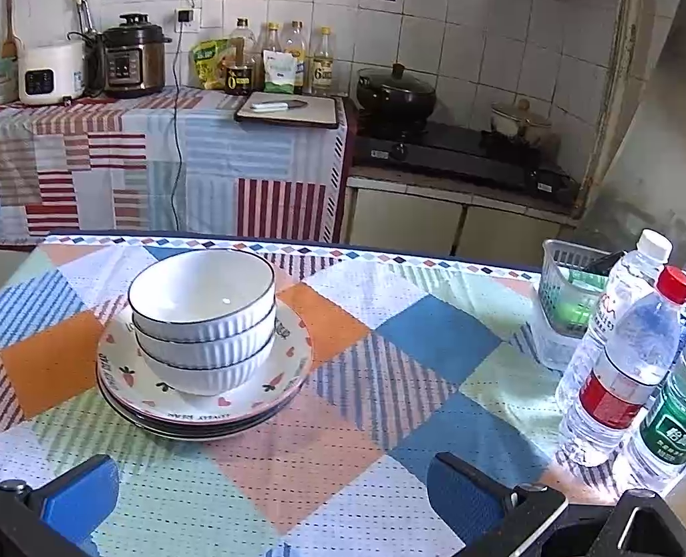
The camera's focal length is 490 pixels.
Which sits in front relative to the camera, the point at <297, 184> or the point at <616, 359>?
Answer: the point at <616, 359>
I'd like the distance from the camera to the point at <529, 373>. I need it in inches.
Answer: 21.2 inches
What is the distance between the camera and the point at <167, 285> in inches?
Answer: 15.9 inches
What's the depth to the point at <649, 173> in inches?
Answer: 36.7 inches
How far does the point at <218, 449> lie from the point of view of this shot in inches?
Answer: 15.7 inches
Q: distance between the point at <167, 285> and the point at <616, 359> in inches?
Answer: 15.4 inches
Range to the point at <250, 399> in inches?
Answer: 16.5 inches
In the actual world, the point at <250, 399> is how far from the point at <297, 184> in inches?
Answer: 41.3 inches
